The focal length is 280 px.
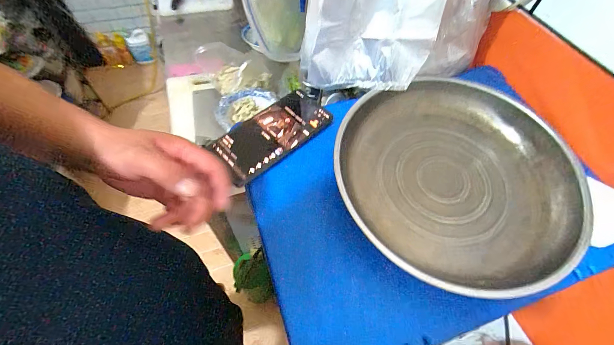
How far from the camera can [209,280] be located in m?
0.422

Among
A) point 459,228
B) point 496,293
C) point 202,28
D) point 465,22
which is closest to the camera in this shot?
point 496,293

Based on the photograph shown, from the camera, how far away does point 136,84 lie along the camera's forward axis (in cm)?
207.5

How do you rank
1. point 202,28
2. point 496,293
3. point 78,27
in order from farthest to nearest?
point 78,27 > point 202,28 > point 496,293

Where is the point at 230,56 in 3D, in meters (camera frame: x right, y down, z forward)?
(-0.210, -0.318, 0.761)

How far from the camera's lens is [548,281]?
25.5cm

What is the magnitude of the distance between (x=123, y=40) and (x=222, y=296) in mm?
2177

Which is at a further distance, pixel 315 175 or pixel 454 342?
pixel 454 342

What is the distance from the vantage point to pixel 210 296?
421 millimetres

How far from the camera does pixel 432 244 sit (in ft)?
1.015

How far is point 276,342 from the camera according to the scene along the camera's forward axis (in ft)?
3.923

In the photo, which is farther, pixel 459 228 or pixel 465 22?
pixel 465 22

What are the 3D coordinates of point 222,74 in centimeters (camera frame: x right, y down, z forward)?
(-24.8, -28.9, 81.7)

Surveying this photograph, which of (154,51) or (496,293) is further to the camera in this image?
(154,51)

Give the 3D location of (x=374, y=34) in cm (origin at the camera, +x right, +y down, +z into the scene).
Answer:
(8.5, -17.4, 35.2)

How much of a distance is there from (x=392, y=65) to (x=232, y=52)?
530 mm

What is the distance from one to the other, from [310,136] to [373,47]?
13.9 cm

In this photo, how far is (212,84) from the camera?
0.801 m

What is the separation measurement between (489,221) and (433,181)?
0.247ft

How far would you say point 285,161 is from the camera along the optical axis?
0.350m

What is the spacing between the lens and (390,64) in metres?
0.358

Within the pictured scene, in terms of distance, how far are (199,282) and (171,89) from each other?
666 mm

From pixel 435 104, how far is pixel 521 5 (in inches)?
7.61
